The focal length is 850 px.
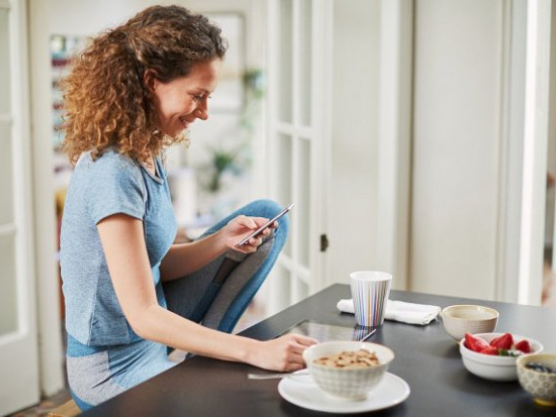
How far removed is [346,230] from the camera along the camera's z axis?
3.40 m

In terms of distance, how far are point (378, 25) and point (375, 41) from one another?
0.21 feet

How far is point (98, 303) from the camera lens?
6.28 feet

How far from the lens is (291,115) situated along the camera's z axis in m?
3.38

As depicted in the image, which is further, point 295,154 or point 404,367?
point 295,154

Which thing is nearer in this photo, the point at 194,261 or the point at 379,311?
the point at 379,311

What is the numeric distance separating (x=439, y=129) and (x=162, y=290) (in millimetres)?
1395

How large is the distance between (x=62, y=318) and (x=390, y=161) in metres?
2.90

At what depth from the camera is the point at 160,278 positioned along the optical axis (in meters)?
2.31

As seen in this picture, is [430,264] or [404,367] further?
[430,264]

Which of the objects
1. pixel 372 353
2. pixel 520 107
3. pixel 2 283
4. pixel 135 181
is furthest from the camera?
pixel 2 283

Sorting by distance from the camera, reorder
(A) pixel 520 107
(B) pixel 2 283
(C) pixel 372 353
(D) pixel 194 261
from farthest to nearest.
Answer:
(B) pixel 2 283, (A) pixel 520 107, (D) pixel 194 261, (C) pixel 372 353

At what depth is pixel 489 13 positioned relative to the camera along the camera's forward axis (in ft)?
9.93

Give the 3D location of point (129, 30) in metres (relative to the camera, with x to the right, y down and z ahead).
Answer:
(-0.34, -0.41, 1.95)

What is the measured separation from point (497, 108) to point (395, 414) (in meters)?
1.92

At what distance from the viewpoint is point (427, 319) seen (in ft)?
6.18

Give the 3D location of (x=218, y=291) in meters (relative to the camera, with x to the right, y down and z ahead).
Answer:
(-0.16, 0.23, 2.34)

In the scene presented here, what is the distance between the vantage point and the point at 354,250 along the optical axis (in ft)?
11.2

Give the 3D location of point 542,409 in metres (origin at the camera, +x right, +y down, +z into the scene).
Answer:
(0.43, 0.33, 1.39)

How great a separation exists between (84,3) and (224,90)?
4.54 ft

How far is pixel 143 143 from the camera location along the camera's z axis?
1.89m

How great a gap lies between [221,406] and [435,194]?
6.52 ft

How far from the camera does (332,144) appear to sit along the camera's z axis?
3.36 metres
